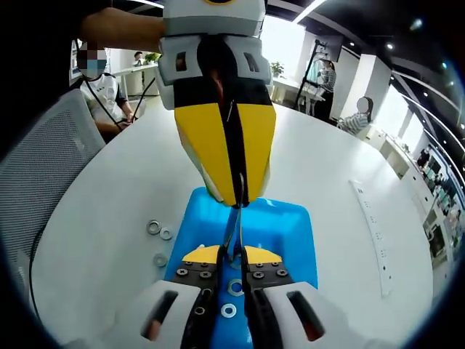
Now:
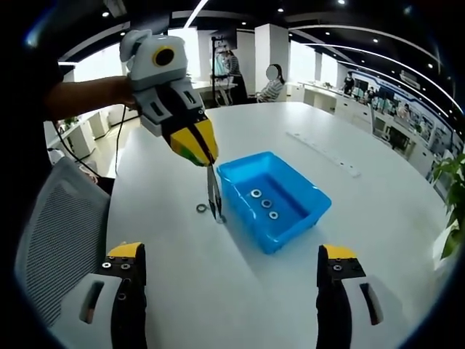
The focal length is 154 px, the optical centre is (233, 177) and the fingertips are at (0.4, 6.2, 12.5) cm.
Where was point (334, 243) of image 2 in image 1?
out of view
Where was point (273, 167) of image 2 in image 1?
[294, 232]
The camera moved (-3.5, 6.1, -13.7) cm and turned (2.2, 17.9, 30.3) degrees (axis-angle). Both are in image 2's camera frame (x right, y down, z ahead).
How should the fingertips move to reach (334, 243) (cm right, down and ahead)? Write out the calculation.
In image 1: out of view, so can't triangulate
Estimated depth ≈ 19.4 cm
Right of the camera ≈ 16.5 cm
Down from the camera ≈ 10.6 cm
From the fingertips = (right, down, depth) - fingertips = (16.5, 10.6, 19.4) - (0.4, 6.2, 12.5) = (16.1, 4.4, 6.9) cm
Is that point where the fingertips would close? no
